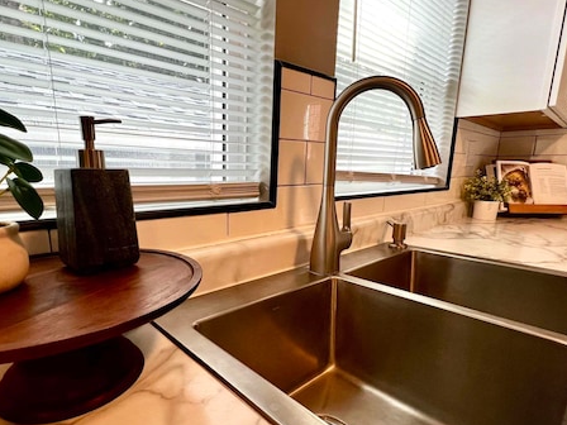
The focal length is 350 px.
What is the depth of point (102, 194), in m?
0.480
